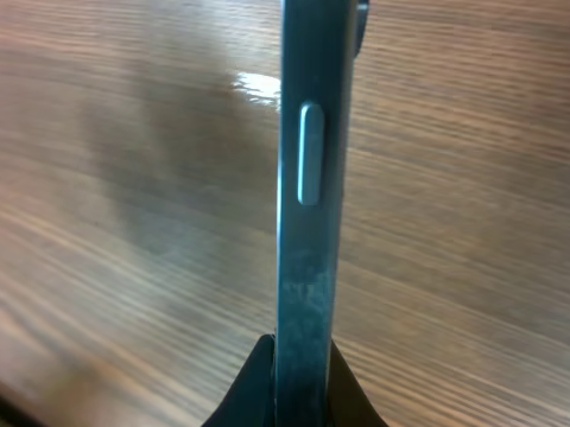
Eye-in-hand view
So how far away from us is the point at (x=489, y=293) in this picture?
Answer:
7.7 inches.
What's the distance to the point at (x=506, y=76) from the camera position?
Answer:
6.9 inches.
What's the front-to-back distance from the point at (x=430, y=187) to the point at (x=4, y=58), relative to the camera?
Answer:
4.8 inches.
